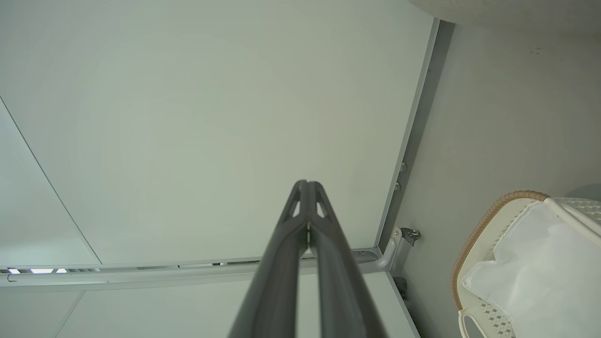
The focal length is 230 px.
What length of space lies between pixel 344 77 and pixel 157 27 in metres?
0.491

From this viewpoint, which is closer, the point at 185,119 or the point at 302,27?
the point at 302,27

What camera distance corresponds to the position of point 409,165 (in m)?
0.869

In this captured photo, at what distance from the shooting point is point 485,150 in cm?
54.2

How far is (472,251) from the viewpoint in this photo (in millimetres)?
425

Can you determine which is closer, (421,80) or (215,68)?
(215,68)

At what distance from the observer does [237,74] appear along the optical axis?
62.1 centimetres

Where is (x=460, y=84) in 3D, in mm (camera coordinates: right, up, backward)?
(433, 225, -611)

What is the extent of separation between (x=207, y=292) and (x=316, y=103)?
0.719 metres

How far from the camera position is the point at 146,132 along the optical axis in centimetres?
66.1

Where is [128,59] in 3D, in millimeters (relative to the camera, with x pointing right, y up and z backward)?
(-430, 275, -567)

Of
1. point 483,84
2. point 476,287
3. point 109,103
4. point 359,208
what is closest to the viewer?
point 476,287

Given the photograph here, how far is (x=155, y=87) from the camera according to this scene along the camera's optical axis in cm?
60.7

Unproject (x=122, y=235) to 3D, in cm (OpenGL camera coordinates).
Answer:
(-65.8, -25.1, -84.3)

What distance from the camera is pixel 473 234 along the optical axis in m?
0.407

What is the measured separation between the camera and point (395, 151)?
0.786 metres

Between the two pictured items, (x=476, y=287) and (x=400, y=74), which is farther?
(x=400, y=74)

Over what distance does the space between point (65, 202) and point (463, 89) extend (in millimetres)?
1261

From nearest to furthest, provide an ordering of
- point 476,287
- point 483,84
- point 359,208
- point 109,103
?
point 476,287, point 483,84, point 109,103, point 359,208

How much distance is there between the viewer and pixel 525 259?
1.299 ft

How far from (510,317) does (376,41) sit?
0.675 meters

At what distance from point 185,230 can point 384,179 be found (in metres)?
0.761

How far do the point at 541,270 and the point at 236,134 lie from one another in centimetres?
74.2
